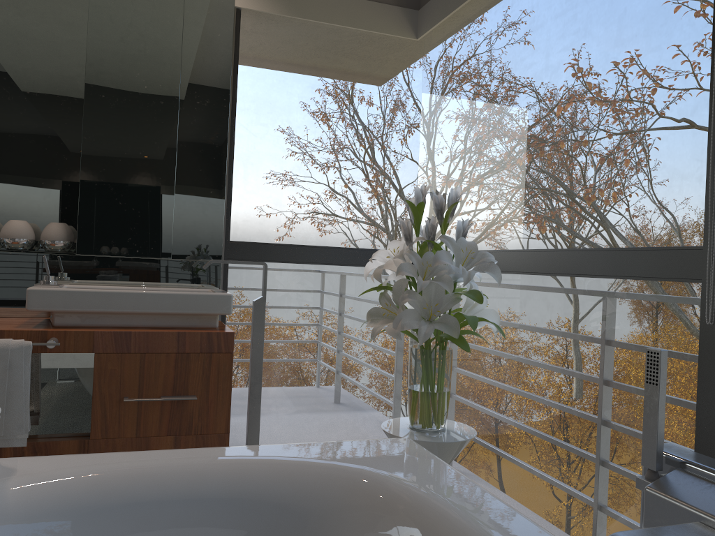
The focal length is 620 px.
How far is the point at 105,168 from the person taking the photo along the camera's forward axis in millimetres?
2697

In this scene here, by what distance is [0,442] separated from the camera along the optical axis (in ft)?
6.89

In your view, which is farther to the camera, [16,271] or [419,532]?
[16,271]

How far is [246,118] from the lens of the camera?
549 centimetres

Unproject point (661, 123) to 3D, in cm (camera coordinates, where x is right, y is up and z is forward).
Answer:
(174, 79, 354)

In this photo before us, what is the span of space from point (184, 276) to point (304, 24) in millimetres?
6550

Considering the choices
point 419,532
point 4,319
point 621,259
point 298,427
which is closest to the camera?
point 419,532

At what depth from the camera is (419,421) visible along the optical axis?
6.37ft

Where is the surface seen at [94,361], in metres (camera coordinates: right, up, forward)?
(-0.97, -0.37, 2.28)

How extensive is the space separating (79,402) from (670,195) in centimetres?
308

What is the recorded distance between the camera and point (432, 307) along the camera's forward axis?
1.91 meters

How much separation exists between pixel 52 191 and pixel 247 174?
2510 mm

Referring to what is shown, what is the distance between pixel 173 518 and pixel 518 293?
331 centimetres

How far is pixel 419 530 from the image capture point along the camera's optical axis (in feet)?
4.13

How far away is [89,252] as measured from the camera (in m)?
2.68

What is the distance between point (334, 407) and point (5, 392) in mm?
6379

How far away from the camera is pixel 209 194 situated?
286 cm

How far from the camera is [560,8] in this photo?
4.30 meters

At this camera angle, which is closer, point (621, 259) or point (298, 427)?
point (621, 259)

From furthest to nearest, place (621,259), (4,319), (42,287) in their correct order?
1. (4,319)
2. (42,287)
3. (621,259)

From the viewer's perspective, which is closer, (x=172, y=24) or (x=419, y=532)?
(x=419, y=532)

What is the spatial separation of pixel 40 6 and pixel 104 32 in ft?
1.32

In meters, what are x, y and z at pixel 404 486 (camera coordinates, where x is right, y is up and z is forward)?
(0.11, -0.50, 1.39)
